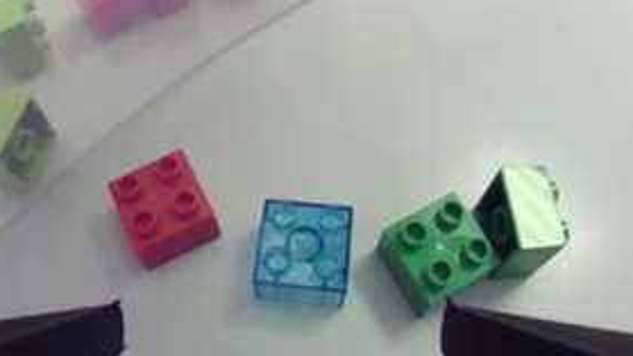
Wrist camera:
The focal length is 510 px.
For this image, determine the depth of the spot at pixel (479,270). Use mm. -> 169 millimeters
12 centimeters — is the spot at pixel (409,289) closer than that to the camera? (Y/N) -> N
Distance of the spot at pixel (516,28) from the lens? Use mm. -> 252 millimeters
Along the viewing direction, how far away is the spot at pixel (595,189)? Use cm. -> 20.7 centimeters
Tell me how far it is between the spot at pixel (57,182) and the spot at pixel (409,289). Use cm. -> 15.1 centimeters
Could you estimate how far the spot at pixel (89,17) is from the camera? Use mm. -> 157 millimeters
